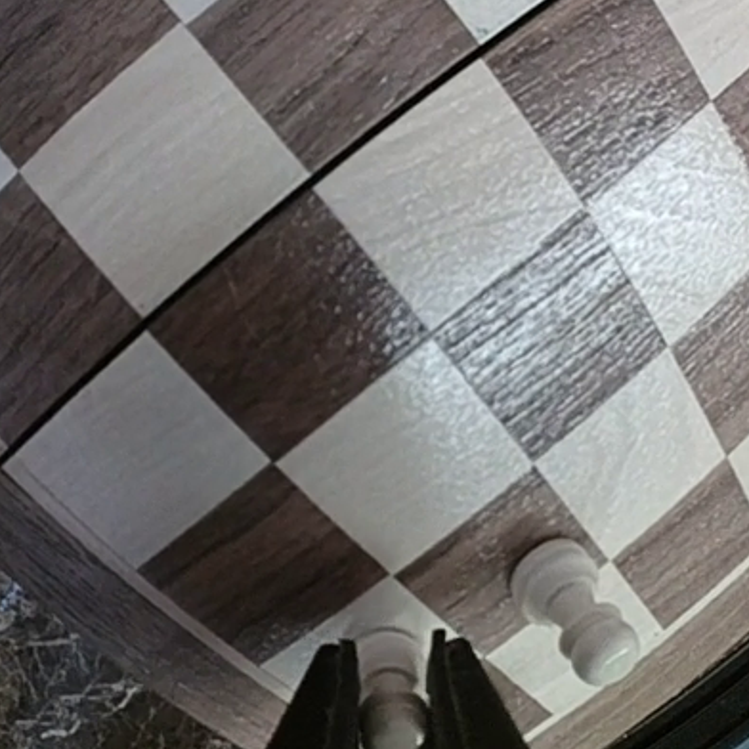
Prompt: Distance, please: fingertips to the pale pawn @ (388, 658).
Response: It measures 0.4 in.

